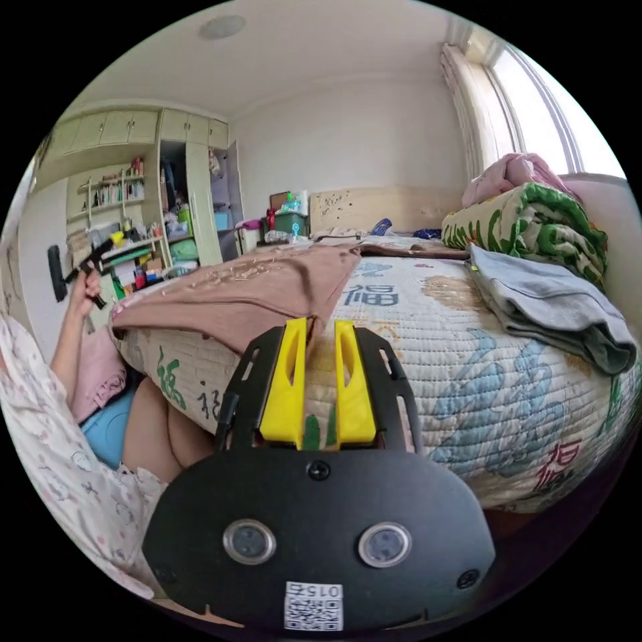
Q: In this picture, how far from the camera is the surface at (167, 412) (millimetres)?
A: Somewhere near 485 millimetres.
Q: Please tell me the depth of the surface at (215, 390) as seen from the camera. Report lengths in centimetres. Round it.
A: Around 28 centimetres.
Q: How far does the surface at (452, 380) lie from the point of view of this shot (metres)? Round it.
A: Depth: 0.18 metres.
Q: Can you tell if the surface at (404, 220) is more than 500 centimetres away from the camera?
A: No
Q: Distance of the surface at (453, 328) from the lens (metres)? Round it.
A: Close to 0.24 metres.
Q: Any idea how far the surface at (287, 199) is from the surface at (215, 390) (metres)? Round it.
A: Looks like 3.45 metres.
